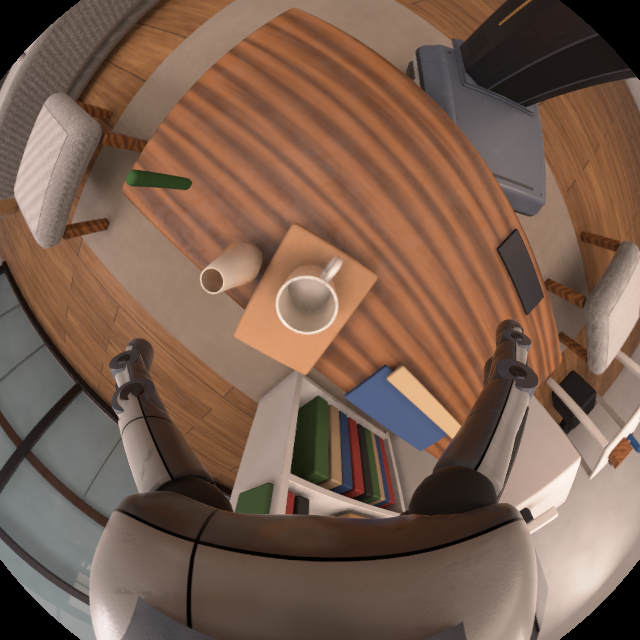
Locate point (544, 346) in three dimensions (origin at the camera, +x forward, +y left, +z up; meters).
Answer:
(0.508, -0.690, -0.081)

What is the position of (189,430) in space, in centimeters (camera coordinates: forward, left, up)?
(131.2, 86.1, -72.9)

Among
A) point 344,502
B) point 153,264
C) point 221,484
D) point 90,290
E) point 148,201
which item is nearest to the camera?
point 148,201

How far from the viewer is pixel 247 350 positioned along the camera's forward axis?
40.21 inches

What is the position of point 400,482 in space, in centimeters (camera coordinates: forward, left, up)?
(95.7, -39.8, -80.3)

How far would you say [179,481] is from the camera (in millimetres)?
42

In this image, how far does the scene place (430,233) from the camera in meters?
0.41

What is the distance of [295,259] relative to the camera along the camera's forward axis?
1.330ft

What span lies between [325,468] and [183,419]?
3.427ft

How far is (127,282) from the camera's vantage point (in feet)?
2.94

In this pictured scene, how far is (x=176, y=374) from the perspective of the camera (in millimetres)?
1113

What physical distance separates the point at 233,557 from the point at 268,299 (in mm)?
432

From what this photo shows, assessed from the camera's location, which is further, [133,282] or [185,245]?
[133,282]

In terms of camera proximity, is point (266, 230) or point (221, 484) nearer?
point (266, 230)

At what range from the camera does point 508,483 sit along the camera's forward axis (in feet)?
1.84

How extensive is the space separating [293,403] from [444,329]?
0.58m

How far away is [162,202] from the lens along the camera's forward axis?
1.271 feet

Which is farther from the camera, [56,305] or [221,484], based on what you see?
[221,484]

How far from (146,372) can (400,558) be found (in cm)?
11.2

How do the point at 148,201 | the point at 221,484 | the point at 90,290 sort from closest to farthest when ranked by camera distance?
the point at 148,201 → the point at 90,290 → the point at 221,484

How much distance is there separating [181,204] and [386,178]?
401mm

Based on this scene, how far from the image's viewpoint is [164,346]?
1.04 m

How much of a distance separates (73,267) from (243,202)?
1.40m
